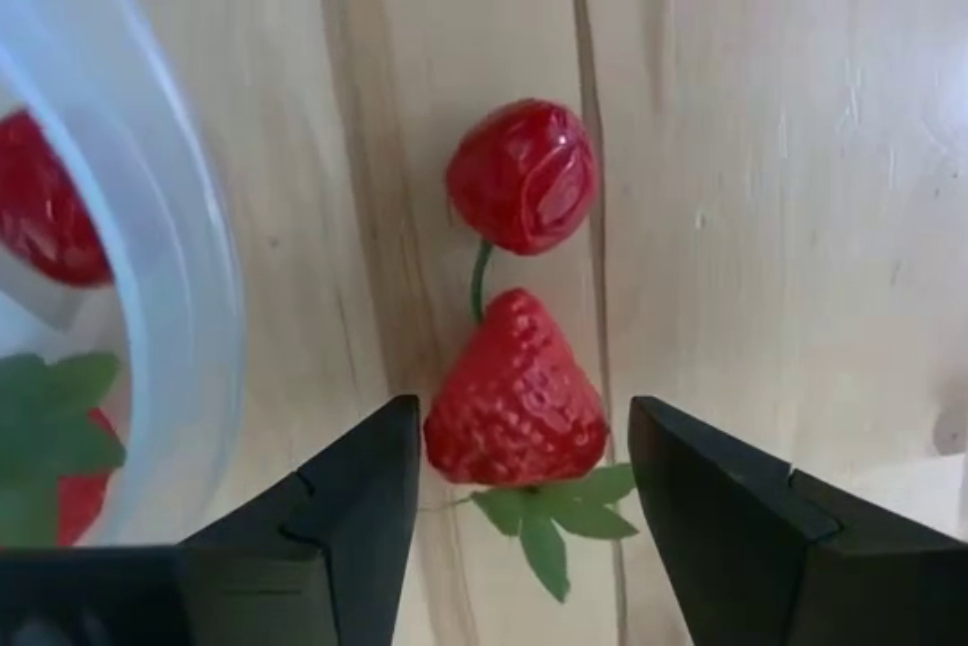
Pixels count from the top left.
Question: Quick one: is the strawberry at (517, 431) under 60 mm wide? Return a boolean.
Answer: true

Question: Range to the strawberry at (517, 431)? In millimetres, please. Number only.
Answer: 93

